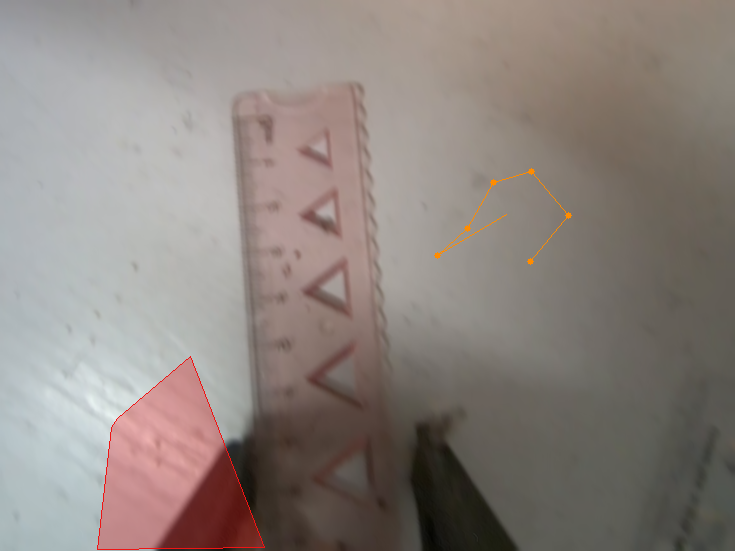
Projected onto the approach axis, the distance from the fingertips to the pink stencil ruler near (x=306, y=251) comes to 1.8 cm.
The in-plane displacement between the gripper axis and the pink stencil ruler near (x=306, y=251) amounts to 0.6 cm to the left and 4.0 cm up.
